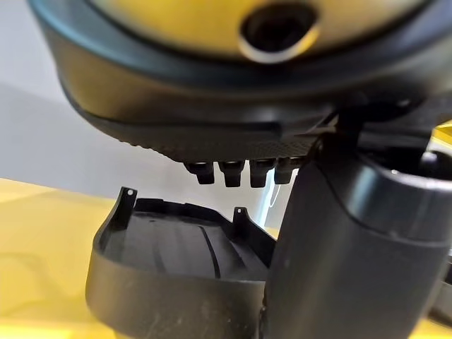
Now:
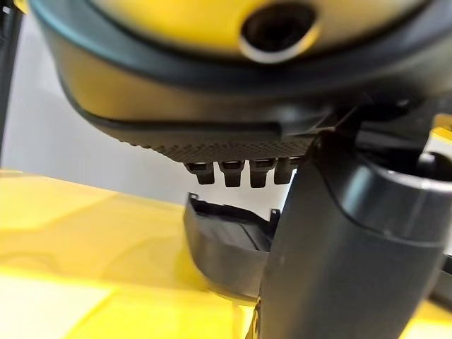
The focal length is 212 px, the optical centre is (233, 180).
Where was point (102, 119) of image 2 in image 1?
on the gripper
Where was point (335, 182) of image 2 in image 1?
on the gripper
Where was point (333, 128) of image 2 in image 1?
on the gripper
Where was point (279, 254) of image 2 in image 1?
on the gripper
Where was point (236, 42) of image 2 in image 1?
moved
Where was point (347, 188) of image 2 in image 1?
moved
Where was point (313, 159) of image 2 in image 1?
on the gripper
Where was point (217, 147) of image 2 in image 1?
on the gripper
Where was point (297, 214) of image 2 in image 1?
on the gripper
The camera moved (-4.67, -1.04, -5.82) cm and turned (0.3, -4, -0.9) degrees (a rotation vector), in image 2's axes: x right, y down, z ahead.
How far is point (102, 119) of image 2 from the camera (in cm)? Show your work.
In image 1: it moves with the camera, so can't triangulate
Estimated depth ≈ 6.3 cm
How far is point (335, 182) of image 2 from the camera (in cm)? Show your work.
In image 1: it moves with the camera, so can't triangulate
Estimated depth ≈ 5.8 cm
